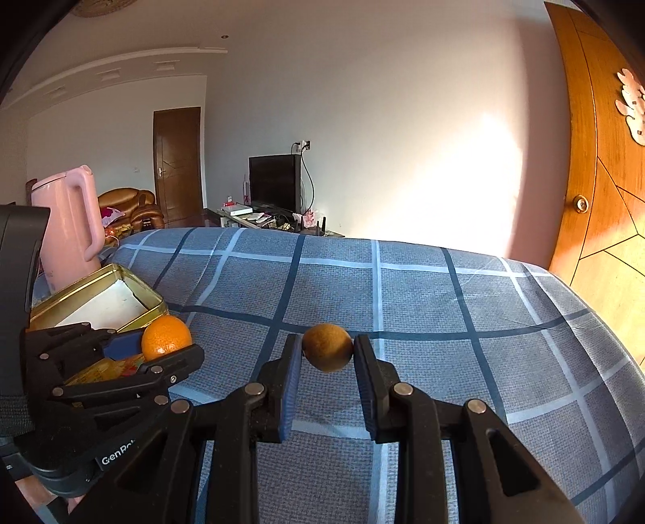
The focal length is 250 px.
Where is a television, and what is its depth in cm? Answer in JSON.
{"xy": [274, 181], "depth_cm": 183.5}
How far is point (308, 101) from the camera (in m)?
1.516
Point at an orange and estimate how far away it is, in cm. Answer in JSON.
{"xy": [166, 337], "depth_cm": 13.6}
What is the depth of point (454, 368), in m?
0.200
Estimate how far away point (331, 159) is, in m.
1.539
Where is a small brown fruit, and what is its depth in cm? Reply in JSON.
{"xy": [327, 348], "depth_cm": 11.6}
